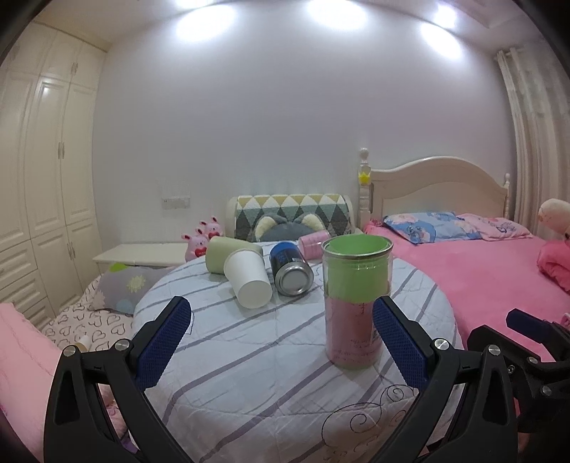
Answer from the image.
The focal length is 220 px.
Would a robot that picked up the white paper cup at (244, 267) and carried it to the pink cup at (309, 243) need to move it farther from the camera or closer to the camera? farther
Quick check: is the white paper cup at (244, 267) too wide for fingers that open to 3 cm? yes
